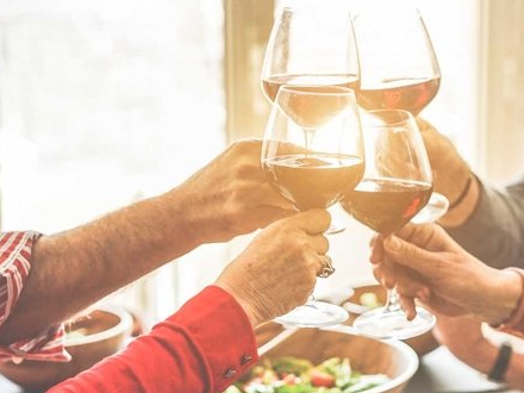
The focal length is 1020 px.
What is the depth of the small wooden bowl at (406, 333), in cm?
214.3
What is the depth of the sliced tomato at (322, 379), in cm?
174.0
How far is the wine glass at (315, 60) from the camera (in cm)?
130.6
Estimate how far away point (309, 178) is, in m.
1.177
